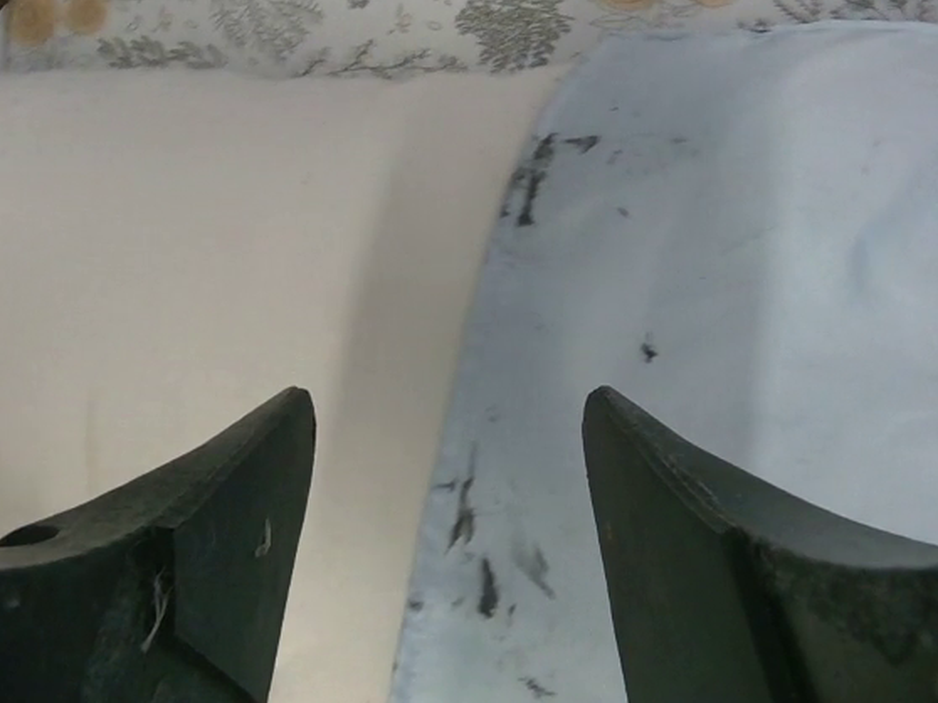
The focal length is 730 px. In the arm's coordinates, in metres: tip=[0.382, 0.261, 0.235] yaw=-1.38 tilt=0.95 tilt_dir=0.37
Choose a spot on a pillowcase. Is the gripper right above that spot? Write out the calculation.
Pillowcase: at (824, 288)
Where the gripper would land: (498, 389)
Gap right in the picture: about 0.087 m
Gap up in the picture: about 0.026 m
Picture right, in the arm's axes = (cos(yaw), sin(yaw)) = (cos(-1.38), sin(-1.38)) = (0.190, -0.982)
Picture up, in the arm's axes = (-sin(yaw), cos(yaw)) = (0.982, 0.190)
Move = gap right * picture right + gap up * picture up = 0.087 * (0.190, -0.982) + 0.026 * (0.982, 0.190) = (0.042, -0.080) m
Goal = tip + move = (0.382, 0.261) + (0.042, -0.080) = (0.424, 0.181) m
Length of the move = sqrt(0.042^2 + (-0.080)^2) = 0.090 m
Lined up (within 0.02 m)? 0.090 >= 0.02, so no
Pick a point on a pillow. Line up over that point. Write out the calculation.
Pillow: at (69, 288)
Where the gripper would land: (498, 389)
Gap right in the picture: about -0.145 m
Gap up in the picture: about 0.032 m
Picture right, in the arm's axes = (cos(yaw), sin(yaw)) = (cos(-1.38), sin(-1.38)) = (0.190, -0.982)
Picture up, in the arm's axes = (-sin(yaw), cos(yaw)) = (0.982, 0.190)
Move = gap right * picture right + gap up * picture up = -0.145 * (0.190, -0.982) + 0.032 * (0.982, 0.190) = (0.004, 0.148) m
Goal = tip + move = (0.382, 0.261) + (0.004, 0.148) = (0.386, 0.409) m
Length of the move = sqrt(0.004^2 + 0.148^2) = 0.148 m
Lined up to begin with (within 0.02 m)? 0.148 >= 0.02, so no
